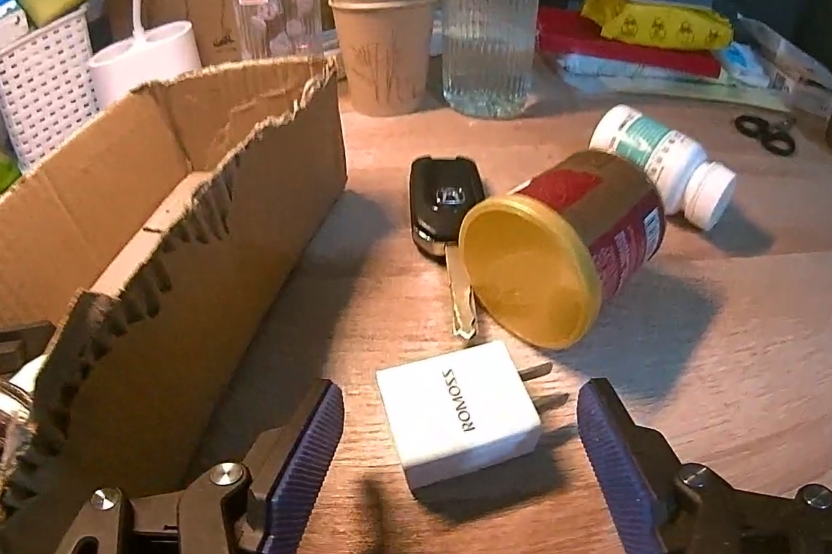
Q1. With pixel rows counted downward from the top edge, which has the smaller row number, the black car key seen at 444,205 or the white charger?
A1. The black car key.

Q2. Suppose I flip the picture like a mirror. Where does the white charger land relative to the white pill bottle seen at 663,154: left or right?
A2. Right.

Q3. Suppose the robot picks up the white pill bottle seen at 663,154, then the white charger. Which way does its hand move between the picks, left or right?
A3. Left.

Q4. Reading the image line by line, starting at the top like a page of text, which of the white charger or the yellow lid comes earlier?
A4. The yellow lid.

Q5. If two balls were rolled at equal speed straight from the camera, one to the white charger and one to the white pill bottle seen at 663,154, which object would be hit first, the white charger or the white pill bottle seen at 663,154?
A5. The white charger.

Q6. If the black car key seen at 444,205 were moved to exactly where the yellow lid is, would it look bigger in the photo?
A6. Yes.

